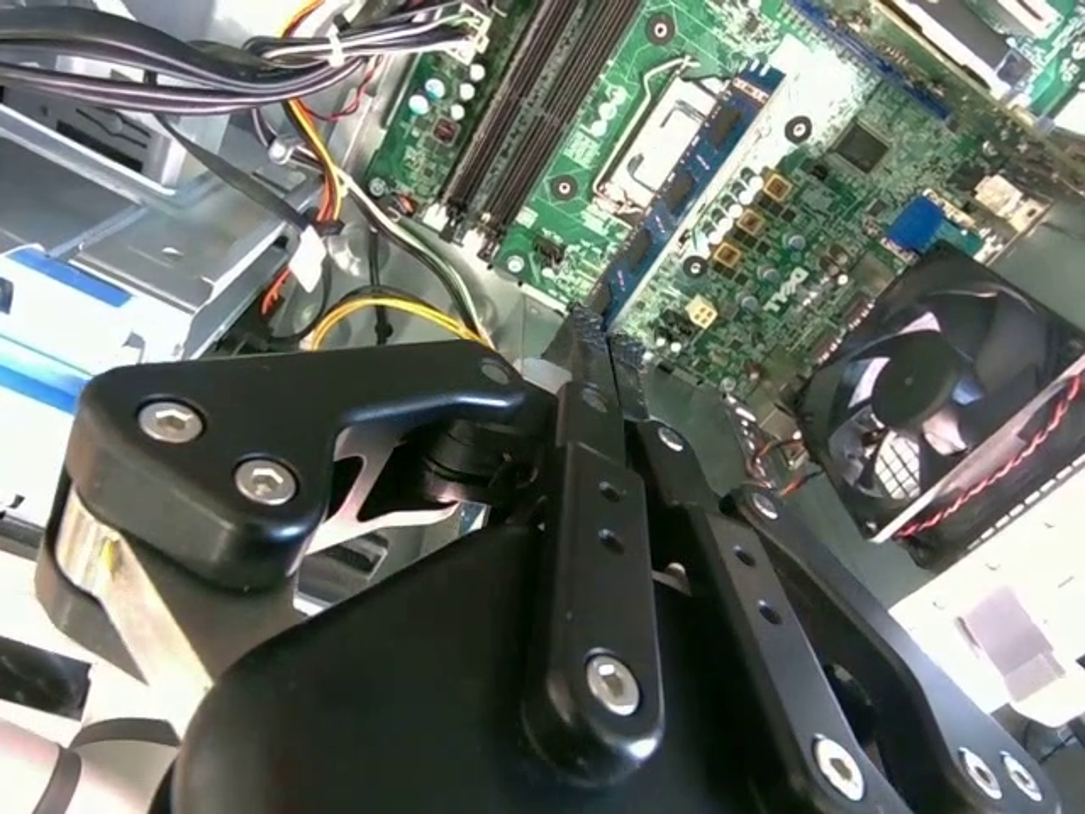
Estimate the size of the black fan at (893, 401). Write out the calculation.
Real size ≈ 9.2 cm
Edge pixels: (822, 464), (1018, 293)
Size in the image = sqrt((1018 - 822)^2 + (464 - 293)^2) = 260 px
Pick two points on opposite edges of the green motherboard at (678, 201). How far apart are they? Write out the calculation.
Real size ≈ 26.9 cm
Edge pixels: (414, 201), (1043, 201)
Size in the image = 1043 - 414 = 629 px
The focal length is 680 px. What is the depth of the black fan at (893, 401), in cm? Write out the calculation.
Distance from the camera = focal length * real size / size in the image = 680 * 9.2 / 260 = 24.1 cm
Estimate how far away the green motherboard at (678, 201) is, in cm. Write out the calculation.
Distance from the camera = focal length * real size / size in the image = 680 * 26.9 / 629 = 29.1 cm
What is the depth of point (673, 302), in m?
0.336
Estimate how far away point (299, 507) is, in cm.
7.3
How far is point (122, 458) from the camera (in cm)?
6.9
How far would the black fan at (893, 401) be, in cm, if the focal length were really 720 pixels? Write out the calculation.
Distance from the camera = focal length * real size / size in the image = 720 * 9.2 / 260 = 25.5 cm
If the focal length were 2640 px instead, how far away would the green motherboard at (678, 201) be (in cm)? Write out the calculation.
Distance from the camera = focal length * real size / size in the image = 2640 * 26.9 / 629 = 112.9 cm
